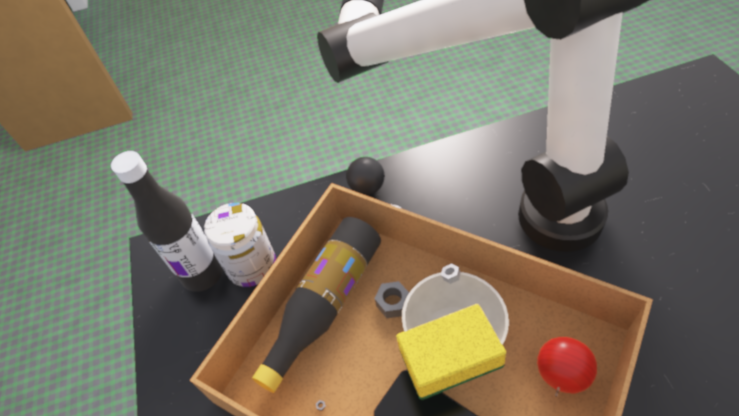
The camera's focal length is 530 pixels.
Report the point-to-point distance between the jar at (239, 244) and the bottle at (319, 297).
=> about 4.6 in
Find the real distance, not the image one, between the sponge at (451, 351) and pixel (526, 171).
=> about 9.9 in
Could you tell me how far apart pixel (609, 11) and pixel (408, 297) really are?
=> about 14.2 in
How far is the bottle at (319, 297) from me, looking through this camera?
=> about 24.7 in
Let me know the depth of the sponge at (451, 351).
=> about 21.5 in
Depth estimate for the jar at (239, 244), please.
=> about 25.2 in
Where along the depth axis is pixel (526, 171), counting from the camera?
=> about 26.3 in
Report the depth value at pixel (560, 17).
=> about 19.4 in
